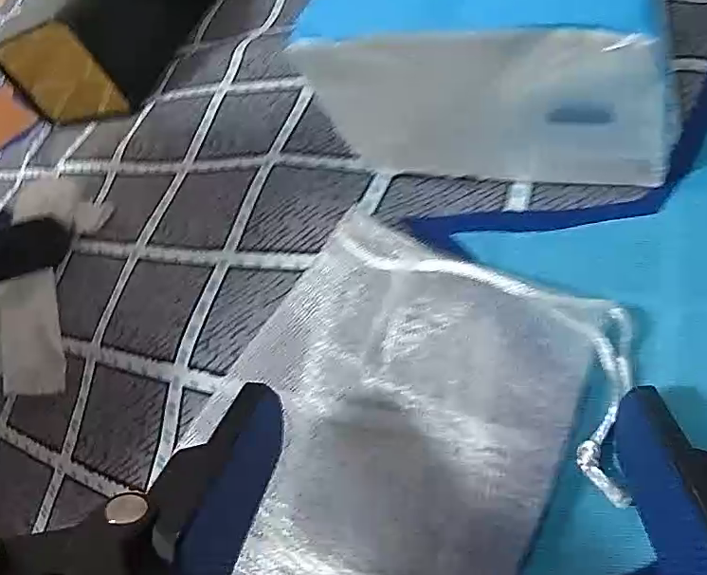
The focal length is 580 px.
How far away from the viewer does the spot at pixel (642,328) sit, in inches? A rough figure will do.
5 in or so.
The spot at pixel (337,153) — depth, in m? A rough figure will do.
Approximately 0.19 m.
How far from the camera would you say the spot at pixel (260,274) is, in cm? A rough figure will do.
Approximately 17 cm.
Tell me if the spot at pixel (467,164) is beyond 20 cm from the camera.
no
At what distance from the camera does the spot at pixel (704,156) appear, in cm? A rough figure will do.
That's 13 cm.
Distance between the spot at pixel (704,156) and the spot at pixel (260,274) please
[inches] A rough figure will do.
Somewhere around 5 in.
